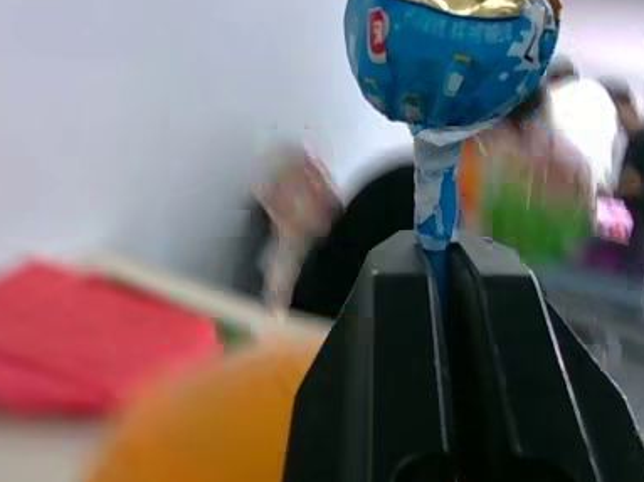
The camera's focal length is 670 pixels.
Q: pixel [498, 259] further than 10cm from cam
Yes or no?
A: No.
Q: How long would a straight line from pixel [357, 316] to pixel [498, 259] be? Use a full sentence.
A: The actual distance between pixel [357, 316] and pixel [498, 259] is close to 2.4cm.
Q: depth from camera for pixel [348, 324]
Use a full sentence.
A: The camera sees pixel [348, 324] at a depth of 7.1cm.
